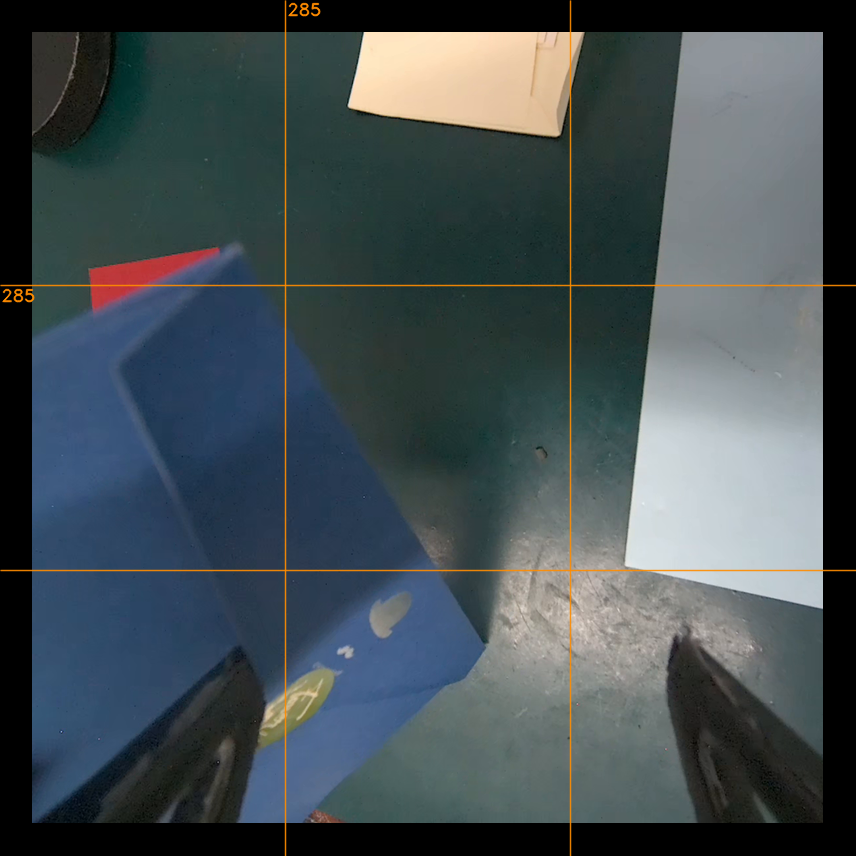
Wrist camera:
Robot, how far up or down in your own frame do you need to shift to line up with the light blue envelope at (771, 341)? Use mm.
up by 35 mm
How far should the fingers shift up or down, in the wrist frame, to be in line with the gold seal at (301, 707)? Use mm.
down by 31 mm
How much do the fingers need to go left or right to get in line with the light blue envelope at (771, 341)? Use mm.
right by 124 mm
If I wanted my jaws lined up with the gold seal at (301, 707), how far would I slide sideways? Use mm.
left by 43 mm
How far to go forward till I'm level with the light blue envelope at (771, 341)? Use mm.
109 mm
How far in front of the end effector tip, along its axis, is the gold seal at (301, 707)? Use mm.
12 mm
